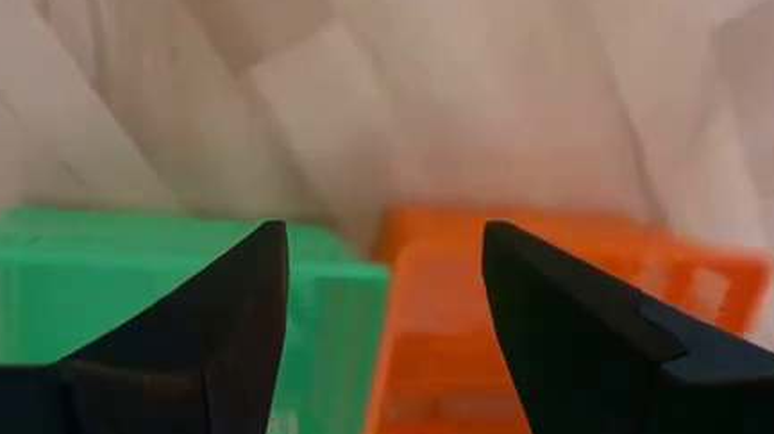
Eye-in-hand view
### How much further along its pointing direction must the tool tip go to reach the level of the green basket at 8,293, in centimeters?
9.1

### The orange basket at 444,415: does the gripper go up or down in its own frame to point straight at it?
down

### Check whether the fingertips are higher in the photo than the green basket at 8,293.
Yes.

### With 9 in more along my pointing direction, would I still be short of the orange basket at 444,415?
No.

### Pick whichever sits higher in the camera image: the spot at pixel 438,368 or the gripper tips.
The gripper tips.

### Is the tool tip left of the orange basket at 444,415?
Yes.

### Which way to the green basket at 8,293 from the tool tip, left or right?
left

